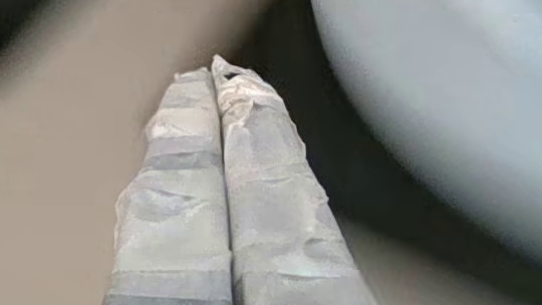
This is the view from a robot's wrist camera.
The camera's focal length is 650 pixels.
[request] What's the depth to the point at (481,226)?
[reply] 0.302 metres
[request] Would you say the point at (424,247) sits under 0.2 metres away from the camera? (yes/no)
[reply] no
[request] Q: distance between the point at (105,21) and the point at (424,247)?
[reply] 0.192 metres
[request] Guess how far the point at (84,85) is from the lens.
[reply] 0.312 metres
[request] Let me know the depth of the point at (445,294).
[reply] 0.284 metres
